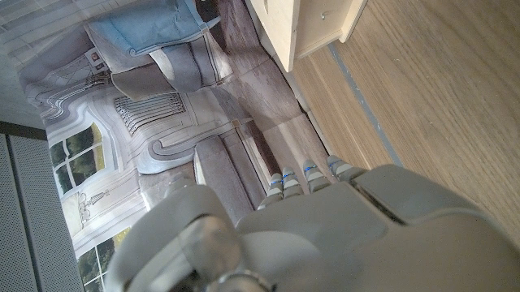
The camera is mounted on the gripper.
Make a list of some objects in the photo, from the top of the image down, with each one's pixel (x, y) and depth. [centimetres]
- light wooden box: [295, 28], 21.1 cm
- printed room backdrop: [122, 92], 58.7 cm

